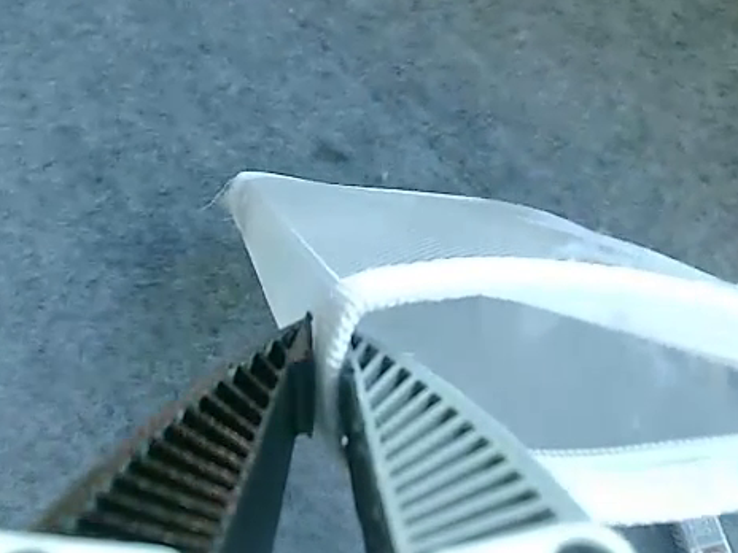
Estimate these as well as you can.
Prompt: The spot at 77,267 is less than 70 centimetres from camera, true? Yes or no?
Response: Yes

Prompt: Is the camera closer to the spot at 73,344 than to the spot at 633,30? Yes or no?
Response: Yes

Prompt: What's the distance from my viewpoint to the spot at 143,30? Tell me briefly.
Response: The depth of the spot at 143,30 is 36.0 centimetres.

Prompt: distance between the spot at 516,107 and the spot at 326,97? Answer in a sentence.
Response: The actual distance between the spot at 516,107 and the spot at 326,97 is close to 9.6 centimetres.

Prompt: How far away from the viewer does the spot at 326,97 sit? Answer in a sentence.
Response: Relative to the camera, the spot at 326,97 sits at a depth of 35.6 centimetres.

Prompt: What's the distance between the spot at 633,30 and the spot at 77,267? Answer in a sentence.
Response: Between the spot at 633,30 and the spot at 77,267, the distance is 30.5 centimetres.

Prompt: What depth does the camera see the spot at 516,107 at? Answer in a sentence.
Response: Looking through the camera, the spot at 516,107 is about 36.2 centimetres away.

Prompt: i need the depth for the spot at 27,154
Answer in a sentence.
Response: The z-distance from the camera to the spot at 27,154 is 33.8 centimetres.

